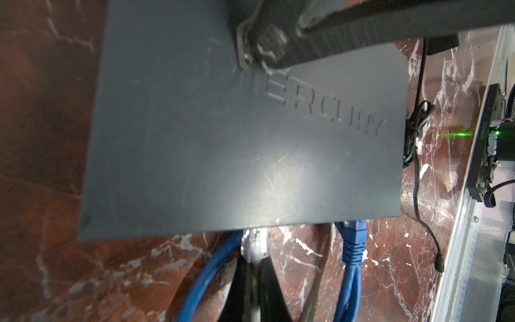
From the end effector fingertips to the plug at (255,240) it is 2.1cm.
